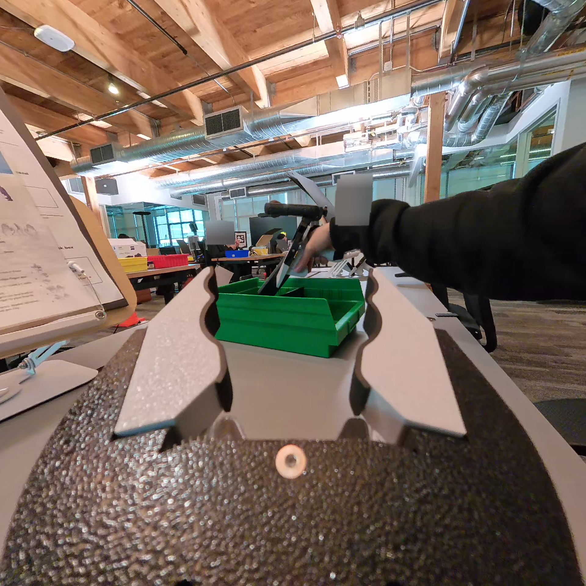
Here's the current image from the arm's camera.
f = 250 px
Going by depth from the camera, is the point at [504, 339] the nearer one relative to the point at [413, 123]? yep
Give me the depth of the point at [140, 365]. Around 0.08 m.
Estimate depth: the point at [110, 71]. The point at [110, 71] sits about 2.96 m away.
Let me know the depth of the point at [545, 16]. Looks like 2.45 m.
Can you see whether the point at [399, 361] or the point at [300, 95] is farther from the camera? The point at [300, 95], I'd say.
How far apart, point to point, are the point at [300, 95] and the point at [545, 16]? Somewhere around 2.80 m.
